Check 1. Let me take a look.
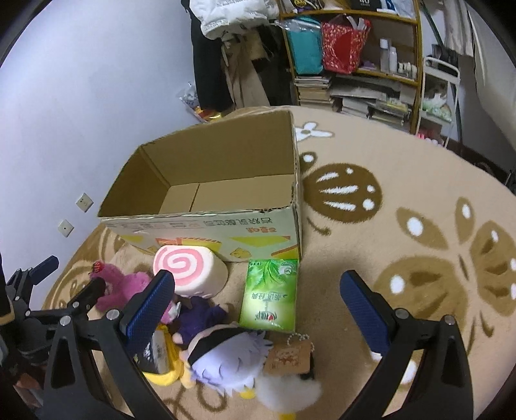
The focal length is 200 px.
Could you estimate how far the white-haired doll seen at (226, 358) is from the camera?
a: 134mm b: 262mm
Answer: a
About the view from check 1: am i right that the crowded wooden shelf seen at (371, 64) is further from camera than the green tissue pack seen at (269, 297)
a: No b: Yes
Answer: b
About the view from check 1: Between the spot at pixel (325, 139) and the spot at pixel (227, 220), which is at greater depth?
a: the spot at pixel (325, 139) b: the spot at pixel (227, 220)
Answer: a
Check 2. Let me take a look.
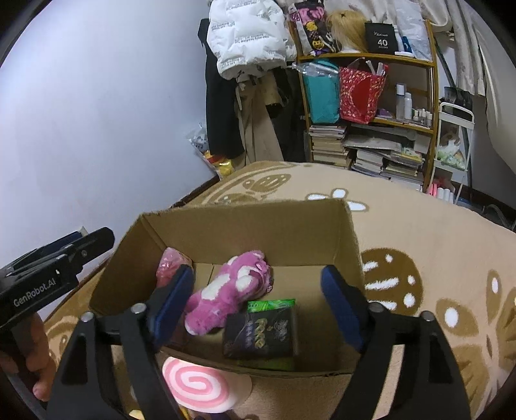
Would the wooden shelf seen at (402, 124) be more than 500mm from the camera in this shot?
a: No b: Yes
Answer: b
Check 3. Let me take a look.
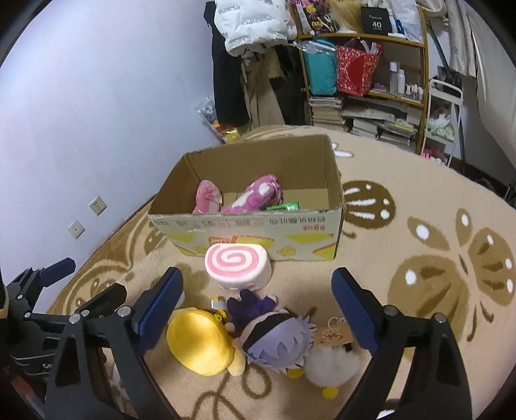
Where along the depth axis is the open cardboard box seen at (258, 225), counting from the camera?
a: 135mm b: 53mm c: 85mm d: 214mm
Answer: d
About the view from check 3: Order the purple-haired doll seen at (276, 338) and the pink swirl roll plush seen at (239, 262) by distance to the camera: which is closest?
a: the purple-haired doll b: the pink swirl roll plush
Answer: a
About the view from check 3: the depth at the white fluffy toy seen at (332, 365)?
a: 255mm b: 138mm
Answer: b
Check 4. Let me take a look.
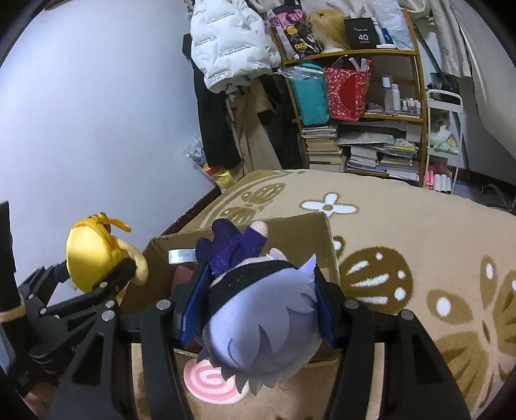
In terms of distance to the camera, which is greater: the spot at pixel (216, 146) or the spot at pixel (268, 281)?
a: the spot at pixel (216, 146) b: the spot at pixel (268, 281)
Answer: a
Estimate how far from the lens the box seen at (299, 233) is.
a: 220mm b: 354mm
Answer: a
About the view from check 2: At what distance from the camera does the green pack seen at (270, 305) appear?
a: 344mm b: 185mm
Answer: b
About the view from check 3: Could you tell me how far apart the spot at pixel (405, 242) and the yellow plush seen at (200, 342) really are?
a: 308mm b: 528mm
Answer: a
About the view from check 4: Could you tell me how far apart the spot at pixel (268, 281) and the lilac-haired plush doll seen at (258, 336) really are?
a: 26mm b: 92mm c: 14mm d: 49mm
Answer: a
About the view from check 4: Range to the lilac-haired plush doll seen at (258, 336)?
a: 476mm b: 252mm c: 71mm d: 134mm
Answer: c
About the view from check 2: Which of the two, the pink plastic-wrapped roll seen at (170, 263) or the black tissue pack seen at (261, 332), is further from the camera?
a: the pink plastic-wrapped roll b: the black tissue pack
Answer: a
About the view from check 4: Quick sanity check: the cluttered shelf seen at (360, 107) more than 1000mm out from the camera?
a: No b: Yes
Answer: a
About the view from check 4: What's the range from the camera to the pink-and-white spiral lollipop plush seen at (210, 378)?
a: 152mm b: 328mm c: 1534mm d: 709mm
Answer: a
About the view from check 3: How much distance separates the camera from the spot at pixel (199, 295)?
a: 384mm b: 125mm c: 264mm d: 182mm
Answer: c
